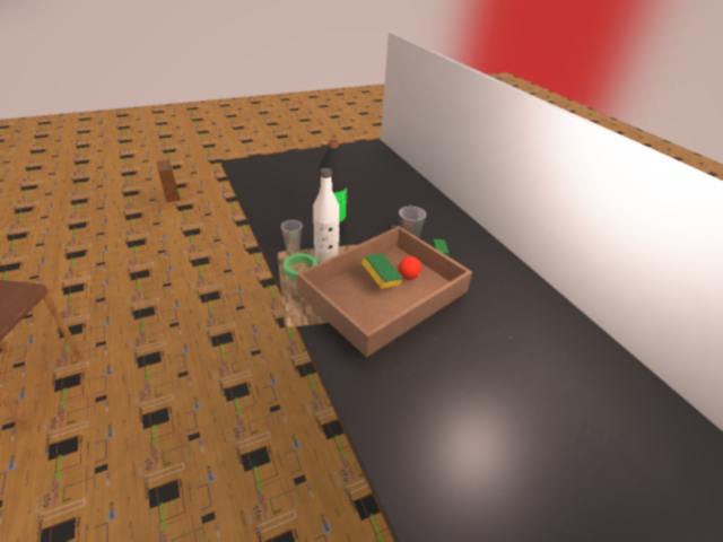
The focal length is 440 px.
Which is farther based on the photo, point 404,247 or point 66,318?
point 66,318

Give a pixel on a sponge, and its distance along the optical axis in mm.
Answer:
[382, 270], 1256 mm

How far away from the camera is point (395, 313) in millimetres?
1221

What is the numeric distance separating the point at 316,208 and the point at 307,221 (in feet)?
0.986

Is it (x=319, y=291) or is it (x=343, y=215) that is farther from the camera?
(x=343, y=215)

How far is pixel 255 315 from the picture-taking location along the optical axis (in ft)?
8.021

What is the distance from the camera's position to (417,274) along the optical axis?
1.306m

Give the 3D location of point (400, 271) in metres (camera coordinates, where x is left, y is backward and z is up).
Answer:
(-0.116, -1.305, -0.002)

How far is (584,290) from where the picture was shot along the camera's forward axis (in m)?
1.260

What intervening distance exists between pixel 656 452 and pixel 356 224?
3.483ft

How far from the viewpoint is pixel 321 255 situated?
136.8 cm

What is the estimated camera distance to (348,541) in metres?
1.586

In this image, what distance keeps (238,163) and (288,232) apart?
713 millimetres

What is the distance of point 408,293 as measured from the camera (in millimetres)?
1290

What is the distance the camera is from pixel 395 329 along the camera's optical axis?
112.8 centimetres

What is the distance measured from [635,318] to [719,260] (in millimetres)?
260

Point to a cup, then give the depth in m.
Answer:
(412, 215), 1.474 m

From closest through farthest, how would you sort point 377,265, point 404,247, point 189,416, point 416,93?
1. point 377,265
2. point 404,247
3. point 416,93
4. point 189,416

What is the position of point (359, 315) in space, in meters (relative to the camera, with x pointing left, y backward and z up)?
(0.005, -1.208, -0.123)
